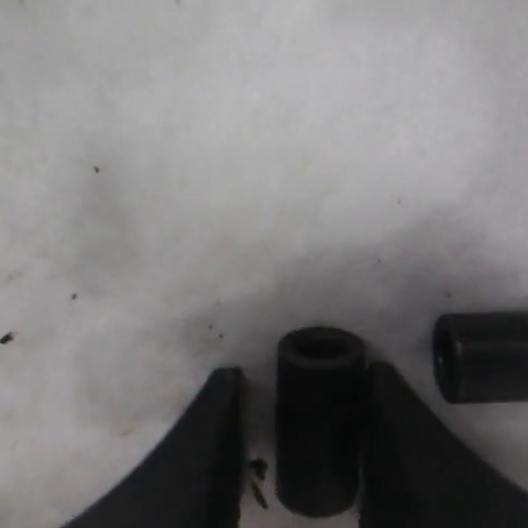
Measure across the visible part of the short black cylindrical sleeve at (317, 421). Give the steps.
Real span ≈ 1.8 cm
Opposite edges: (275, 420), (364, 423)
Span in the image = √((364 − 275)² + (423 − 420)²) = 89 px
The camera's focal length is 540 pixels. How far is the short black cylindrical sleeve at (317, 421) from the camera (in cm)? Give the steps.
Depth = focal length × real span ÷ span in the image = 540 × 1.8 ÷ 89 = 10.9 cm
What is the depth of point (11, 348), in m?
0.11
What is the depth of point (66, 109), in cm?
10.0
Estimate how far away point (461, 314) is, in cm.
11.2
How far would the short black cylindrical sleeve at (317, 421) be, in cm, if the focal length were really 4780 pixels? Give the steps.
Depth = focal length × real span ÷ span in the image = 4780 × 1.8 ÷ 89 = 96.7 cm
